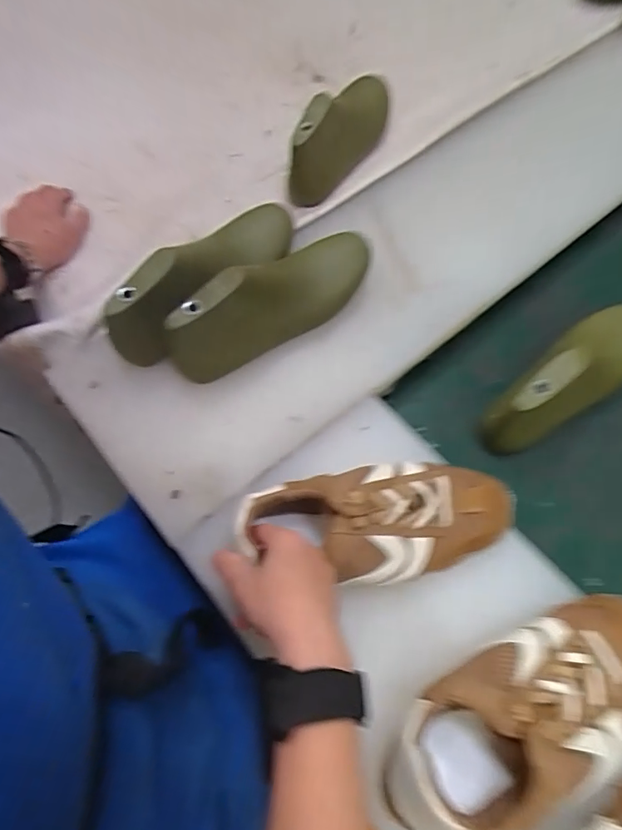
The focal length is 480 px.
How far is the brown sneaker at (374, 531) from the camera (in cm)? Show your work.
Edges: (235, 524), (513, 524)
Actual span parallel to the image plane ≈ 23.3 cm
Span in pixels = 513 - 235 = 278 px
Depth = focal length · actual span / span in pixels = 480 · 23.3 / 278 = 40.2 cm
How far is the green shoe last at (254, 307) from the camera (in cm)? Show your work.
Edges: (168, 353), (369, 247)
Actual span parallel to the image plane ≈ 23.8 cm
Span in pixels = √((369 - 168)² + (353 - 247)²) = 227 px
Depth = focal length · actual span / span in pixels = 480 · 23.8 / 227 = 50.3 cm
